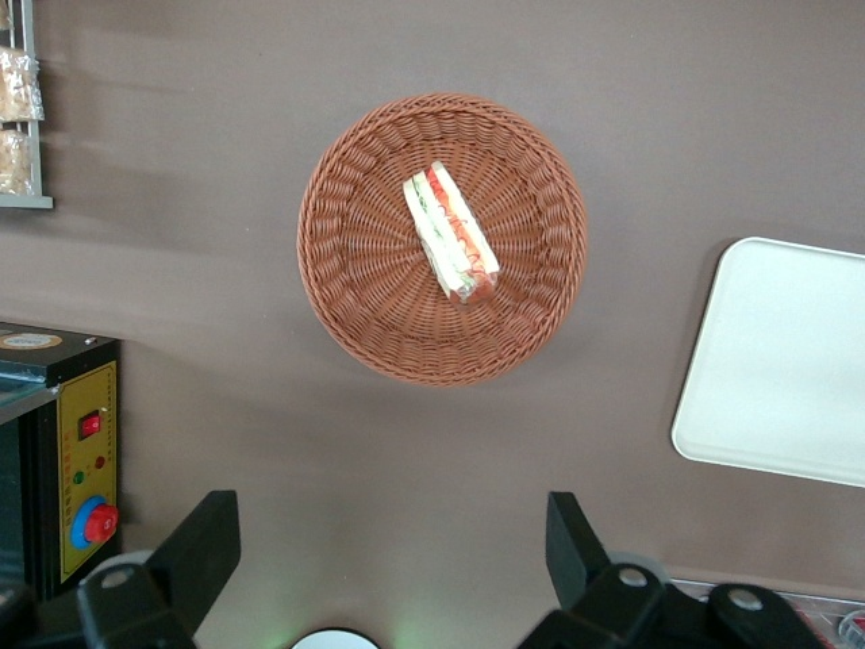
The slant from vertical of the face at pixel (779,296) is 89 degrees.
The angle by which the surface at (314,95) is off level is 0 degrees.
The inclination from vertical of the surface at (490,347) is 34 degrees.
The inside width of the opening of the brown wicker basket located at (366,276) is 0.274 m.
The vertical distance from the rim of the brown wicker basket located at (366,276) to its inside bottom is 0.047 m.
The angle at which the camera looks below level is 78 degrees.
